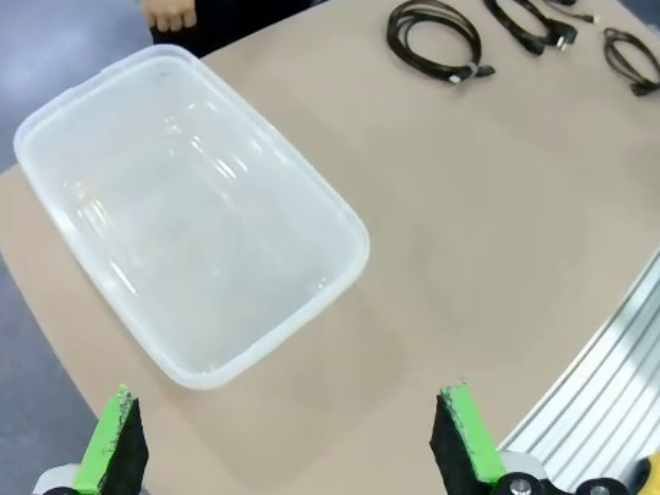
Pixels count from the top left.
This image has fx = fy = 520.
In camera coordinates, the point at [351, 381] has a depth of 0.511 m.
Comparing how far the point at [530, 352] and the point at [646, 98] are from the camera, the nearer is the point at [530, 352].
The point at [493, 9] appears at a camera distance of 0.807 m.
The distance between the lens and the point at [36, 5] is 1.894 m.
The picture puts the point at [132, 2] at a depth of 1.946 m.
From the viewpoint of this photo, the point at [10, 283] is 1.379 m away.
